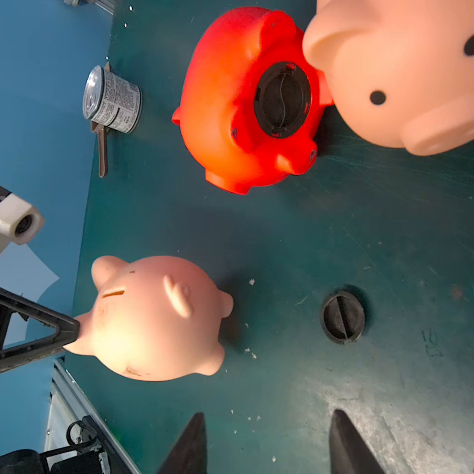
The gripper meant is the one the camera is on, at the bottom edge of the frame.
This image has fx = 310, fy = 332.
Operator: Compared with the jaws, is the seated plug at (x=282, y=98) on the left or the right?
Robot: right
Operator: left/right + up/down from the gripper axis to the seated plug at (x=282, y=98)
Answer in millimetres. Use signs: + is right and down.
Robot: [14, -86]
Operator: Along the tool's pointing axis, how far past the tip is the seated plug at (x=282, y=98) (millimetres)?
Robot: 175
